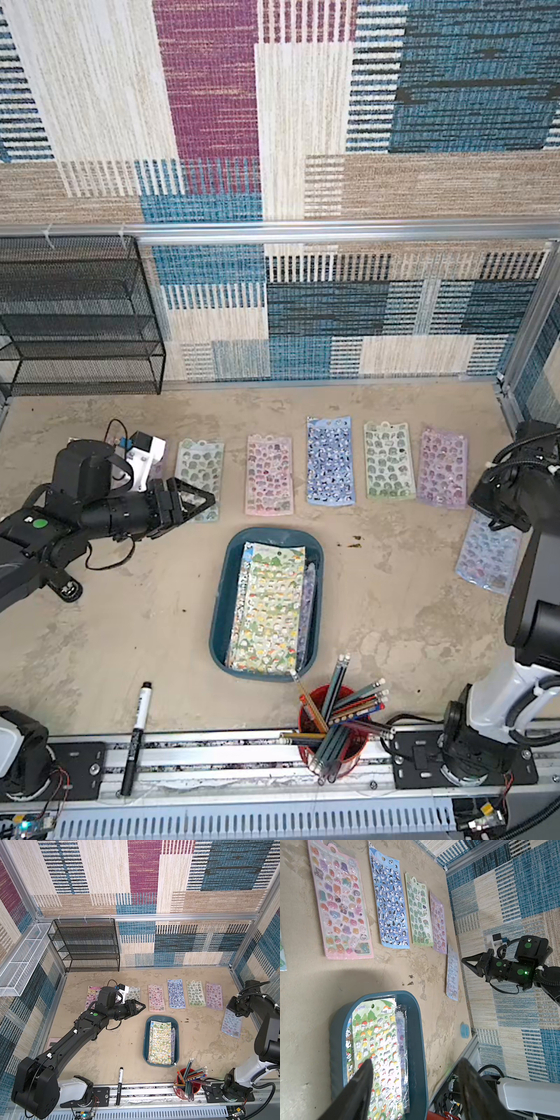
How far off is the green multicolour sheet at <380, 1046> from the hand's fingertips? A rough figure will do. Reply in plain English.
From the fingertips, the distance to the green multicolour sheet at <380, 1046> comes to 8 inches.
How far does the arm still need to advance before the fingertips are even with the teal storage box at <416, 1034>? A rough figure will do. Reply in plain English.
For the fingertips to be even with the teal storage box at <416, 1034>, the arm must advance 7 inches.
